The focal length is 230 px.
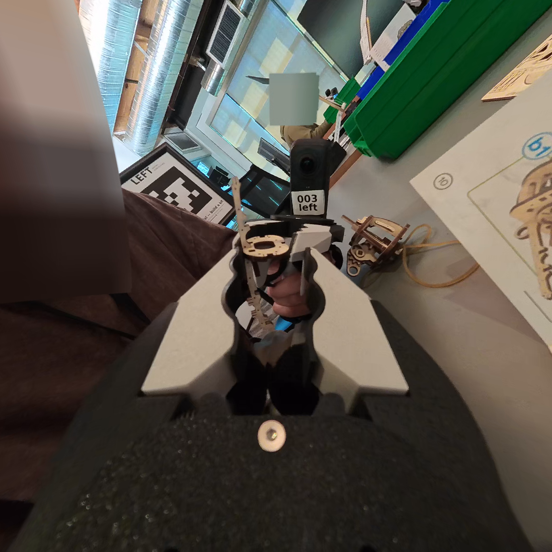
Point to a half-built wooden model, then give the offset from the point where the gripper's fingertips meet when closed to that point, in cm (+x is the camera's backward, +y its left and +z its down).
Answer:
(373, 245), offset (-5.5, -8.8, -1.2)

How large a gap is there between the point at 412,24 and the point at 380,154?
41.7 centimetres

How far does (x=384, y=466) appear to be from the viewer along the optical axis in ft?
0.148

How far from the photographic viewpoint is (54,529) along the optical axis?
4.0cm

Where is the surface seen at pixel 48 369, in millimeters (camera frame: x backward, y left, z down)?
(-245, 240, 98)

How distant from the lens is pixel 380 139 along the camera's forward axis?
0.386 m

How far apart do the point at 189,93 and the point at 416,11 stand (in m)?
4.353

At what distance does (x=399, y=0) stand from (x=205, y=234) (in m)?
3.857

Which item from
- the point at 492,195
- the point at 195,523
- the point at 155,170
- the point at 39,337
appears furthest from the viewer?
the point at 155,170

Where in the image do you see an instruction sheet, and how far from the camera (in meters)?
(492,224), 0.093 meters

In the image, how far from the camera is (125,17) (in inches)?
83.83

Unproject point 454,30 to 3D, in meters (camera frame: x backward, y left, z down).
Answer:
(-0.310, -0.238, -0.329)

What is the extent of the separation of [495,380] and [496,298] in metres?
0.046

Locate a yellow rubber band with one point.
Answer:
[433,262]

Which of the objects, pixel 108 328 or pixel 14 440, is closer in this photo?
pixel 14 440

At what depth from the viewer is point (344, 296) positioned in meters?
0.094

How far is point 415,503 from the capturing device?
0.134 feet

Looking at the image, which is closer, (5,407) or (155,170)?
(5,407)

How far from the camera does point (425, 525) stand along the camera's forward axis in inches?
1.52

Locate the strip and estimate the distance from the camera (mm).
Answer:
(249, 277), 143 mm

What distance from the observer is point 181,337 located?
0.254 ft
